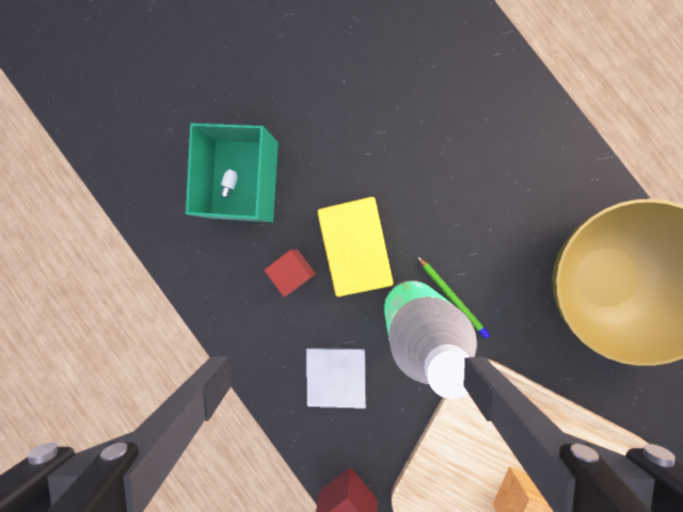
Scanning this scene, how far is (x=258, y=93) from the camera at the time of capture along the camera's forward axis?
17.10 inches

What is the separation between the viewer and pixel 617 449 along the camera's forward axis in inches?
15.90

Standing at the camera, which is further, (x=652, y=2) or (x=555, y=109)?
(x=652, y=2)

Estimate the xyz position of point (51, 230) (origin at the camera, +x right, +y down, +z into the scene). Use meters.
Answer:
(-1.218, -0.105, 1.391)

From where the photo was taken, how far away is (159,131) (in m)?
0.45

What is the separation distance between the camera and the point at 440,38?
41.0 cm

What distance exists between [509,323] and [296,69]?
1.387ft

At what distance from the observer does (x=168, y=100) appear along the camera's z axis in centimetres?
44.6

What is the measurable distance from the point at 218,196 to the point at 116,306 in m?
1.24

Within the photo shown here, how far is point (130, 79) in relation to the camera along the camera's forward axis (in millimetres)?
450

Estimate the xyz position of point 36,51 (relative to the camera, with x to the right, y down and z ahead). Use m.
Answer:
(-0.426, -0.285, 0.462)

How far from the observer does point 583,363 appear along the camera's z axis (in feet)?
1.33

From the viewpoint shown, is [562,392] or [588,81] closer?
[562,392]

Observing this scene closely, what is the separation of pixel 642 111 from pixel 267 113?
4.594 ft

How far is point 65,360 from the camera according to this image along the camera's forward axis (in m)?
1.41

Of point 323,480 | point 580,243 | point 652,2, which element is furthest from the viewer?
point 652,2

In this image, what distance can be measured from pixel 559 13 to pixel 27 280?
2335mm
